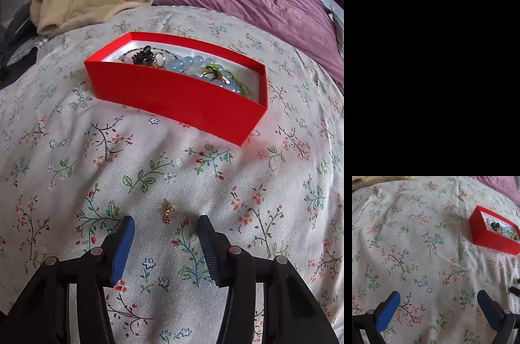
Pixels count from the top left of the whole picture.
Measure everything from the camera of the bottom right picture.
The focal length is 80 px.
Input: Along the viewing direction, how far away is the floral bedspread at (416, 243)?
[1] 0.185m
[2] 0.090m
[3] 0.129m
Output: 1
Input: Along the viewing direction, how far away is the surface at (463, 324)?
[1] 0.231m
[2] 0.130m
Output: 2
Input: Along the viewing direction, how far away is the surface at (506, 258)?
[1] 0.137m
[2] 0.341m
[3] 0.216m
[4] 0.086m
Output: 3
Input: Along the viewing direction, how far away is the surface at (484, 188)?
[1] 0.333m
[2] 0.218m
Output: 1
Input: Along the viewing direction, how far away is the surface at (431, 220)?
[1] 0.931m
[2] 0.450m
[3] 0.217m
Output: 3
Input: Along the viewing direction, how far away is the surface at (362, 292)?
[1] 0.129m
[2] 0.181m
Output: 1
